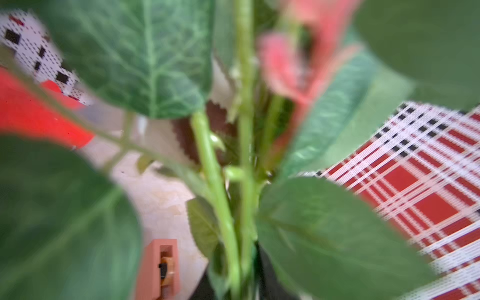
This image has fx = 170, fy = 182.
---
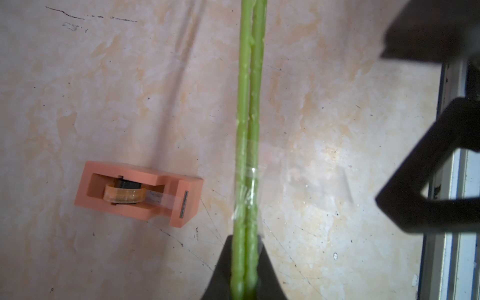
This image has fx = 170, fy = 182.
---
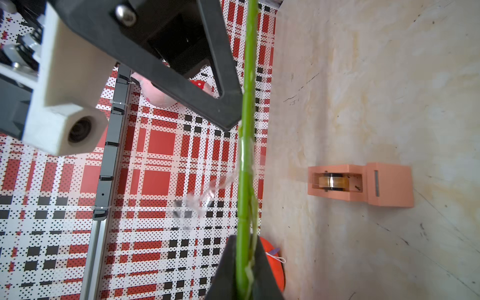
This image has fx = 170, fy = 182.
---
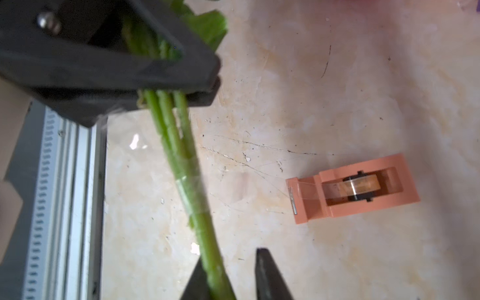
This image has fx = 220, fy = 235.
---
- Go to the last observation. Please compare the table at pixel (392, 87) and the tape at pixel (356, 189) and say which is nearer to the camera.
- the tape
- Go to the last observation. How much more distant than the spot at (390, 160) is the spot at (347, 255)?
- 1.7 in
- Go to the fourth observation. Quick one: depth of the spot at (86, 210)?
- 14.4 in
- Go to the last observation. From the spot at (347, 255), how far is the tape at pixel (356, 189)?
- 3.5 in
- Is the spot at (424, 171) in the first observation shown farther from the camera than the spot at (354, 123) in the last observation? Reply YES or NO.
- YES
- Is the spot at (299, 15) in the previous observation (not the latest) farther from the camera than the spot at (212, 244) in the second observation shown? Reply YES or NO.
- YES
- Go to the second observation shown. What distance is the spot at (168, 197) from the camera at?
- 7.4 in
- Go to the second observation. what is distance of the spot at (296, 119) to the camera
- 9.3 in
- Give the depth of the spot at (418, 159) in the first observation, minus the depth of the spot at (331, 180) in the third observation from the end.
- 12.7 in
